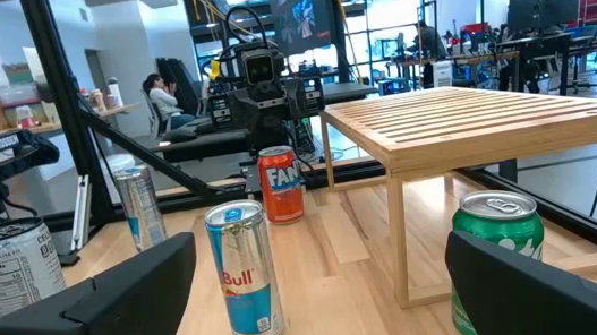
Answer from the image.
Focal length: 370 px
the red can at (279, 178) tip-to-tip length: 12.5 centimeters.
farther from camera (the green can at (495, 215) vs the red can at (279, 178)): The red can.
measured depth of the silver can at (133, 179): 54.8 centimeters.
